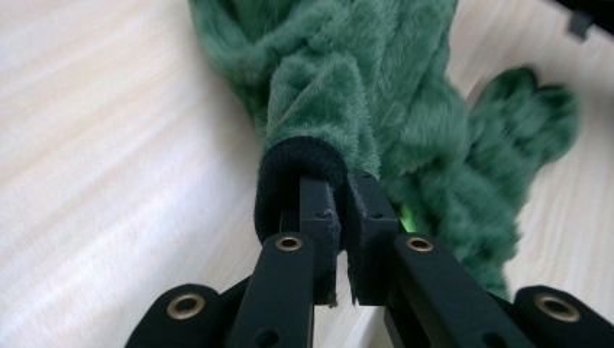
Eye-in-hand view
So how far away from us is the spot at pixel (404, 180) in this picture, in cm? 15.2 centimetres.
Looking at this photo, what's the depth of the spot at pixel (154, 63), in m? 0.191 metres.
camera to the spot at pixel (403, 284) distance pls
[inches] 2.5 inches.
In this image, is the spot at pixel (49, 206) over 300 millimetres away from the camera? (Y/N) N.
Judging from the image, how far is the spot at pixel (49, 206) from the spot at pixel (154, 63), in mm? 98 millimetres.
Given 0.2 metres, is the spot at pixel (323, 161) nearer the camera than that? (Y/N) Y.
